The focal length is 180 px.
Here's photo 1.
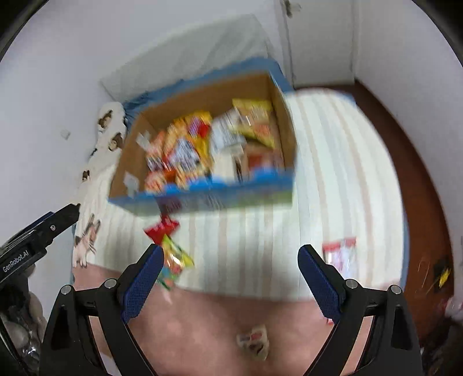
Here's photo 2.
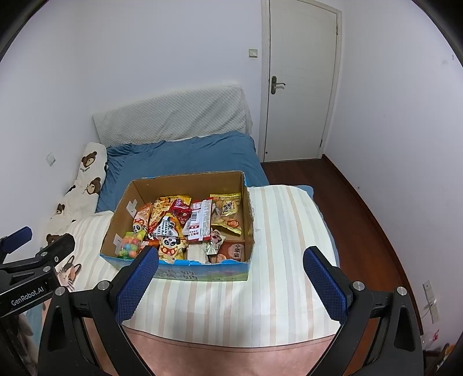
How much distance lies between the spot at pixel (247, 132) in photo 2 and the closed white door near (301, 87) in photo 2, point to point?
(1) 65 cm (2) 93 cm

1

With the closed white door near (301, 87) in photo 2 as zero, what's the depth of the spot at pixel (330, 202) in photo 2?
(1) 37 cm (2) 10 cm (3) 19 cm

3

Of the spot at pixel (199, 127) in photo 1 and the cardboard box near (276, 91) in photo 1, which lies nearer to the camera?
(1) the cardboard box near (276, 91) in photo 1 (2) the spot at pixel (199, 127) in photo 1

1

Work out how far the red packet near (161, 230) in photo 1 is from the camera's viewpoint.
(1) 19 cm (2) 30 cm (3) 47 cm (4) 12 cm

2

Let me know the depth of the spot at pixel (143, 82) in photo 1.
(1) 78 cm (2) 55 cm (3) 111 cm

3

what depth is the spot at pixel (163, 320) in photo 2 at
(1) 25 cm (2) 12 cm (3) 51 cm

1

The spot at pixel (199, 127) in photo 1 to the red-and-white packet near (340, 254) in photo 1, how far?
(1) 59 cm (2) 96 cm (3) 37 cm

3

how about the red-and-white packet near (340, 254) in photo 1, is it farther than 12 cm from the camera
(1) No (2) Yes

2

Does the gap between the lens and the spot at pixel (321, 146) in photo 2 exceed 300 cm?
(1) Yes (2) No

2

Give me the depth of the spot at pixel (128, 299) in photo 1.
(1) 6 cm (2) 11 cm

1

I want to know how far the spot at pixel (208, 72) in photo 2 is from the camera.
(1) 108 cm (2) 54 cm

1

